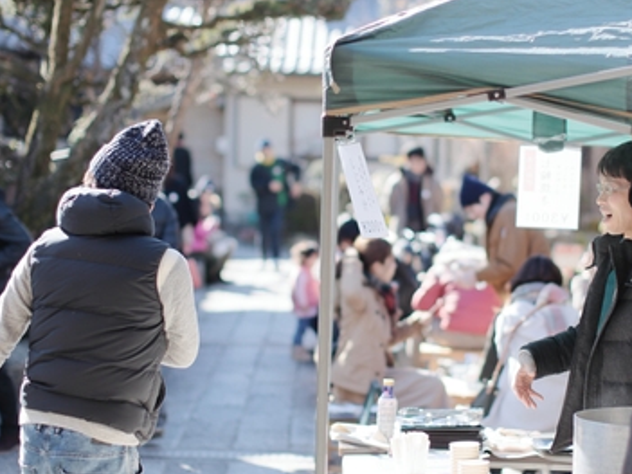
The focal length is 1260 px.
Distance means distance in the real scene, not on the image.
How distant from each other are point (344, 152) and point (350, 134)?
0.20 feet

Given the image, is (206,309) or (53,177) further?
(206,309)

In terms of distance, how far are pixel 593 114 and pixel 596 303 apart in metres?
1.41

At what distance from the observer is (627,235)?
161 inches

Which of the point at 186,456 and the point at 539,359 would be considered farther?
the point at 186,456

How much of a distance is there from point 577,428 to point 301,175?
22.7 m

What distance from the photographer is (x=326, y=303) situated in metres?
4.24

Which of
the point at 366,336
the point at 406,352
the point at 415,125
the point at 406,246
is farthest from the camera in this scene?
the point at 406,246

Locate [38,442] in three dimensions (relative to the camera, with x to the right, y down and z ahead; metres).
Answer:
(-0.83, 0.61, 3.84)

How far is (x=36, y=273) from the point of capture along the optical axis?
390 centimetres

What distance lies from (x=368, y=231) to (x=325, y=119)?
0.39m

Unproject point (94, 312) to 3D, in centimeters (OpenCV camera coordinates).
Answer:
(-66, 23, 383)

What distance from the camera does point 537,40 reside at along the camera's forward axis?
12.8ft

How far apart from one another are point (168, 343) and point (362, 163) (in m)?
0.87

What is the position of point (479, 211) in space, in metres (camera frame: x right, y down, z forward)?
(1.52, -0.23, 11.61)

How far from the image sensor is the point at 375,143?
28407 mm

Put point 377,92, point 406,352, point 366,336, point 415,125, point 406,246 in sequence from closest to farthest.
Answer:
point 377,92, point 415,125, point 366,336, point 406,352, point 406,246

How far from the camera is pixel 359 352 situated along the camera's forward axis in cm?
770

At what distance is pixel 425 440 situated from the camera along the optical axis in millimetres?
4384

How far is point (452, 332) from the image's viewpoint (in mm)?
9680

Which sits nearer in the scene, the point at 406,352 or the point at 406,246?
the point at 406,352

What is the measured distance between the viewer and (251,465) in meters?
8.06

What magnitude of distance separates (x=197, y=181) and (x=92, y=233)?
2322 centimetres
